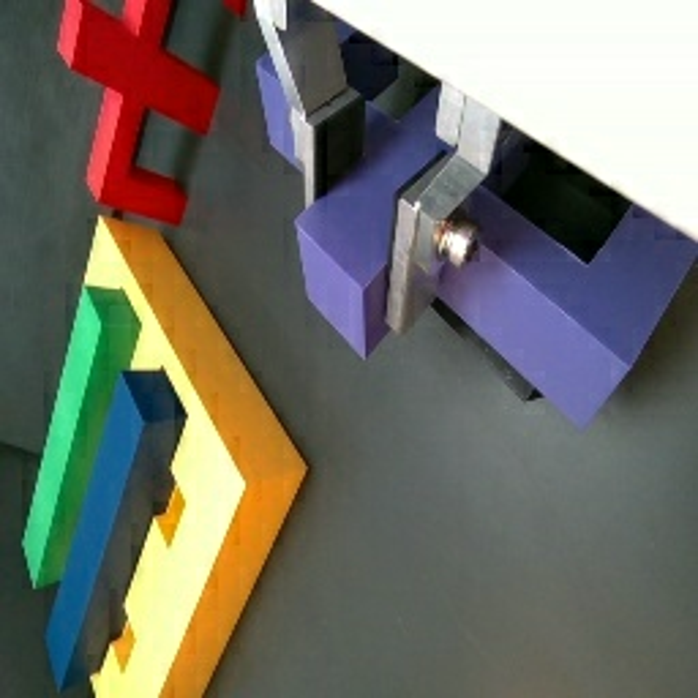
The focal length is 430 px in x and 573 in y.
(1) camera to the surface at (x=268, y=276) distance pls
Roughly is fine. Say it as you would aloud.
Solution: thirty centimetres
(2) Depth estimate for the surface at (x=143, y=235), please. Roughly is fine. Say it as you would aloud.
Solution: thirty-six centimetres
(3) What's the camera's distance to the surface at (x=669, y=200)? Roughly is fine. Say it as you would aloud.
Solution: six centimetres
